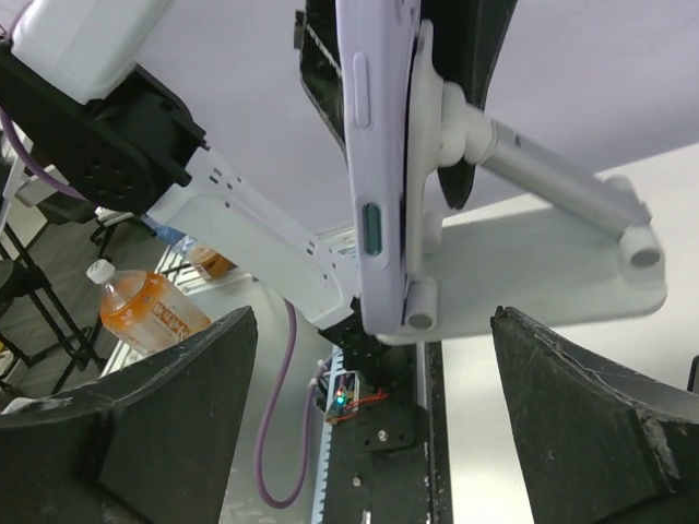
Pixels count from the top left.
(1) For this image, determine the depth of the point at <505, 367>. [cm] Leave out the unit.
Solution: 13.5
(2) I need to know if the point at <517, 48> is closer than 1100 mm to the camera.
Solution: Yes
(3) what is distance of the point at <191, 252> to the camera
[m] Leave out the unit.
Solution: 0.889
